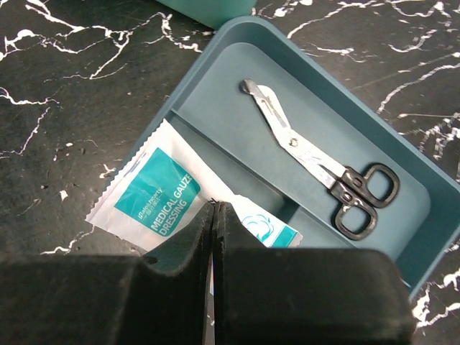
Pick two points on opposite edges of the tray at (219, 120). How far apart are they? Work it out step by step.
Actual size ≈ 21.4 cm
Edges: (185, 76), (440, 257)
Apparent size = √((440 − 185)² + (257 − 76)²) = 313 px
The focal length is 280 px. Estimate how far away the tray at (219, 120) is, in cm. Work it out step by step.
Depth = focal length × actual size / apparent size = 280 × 21.4 / 313 = 19.1 cm
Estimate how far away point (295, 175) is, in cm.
20.9
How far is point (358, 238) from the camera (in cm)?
21.5
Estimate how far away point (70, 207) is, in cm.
19.1
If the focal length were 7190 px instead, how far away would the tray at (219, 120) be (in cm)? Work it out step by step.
Depth = focal length × actual size / apparent size = 7190 × 21.4 / 313 = 491.6 cm
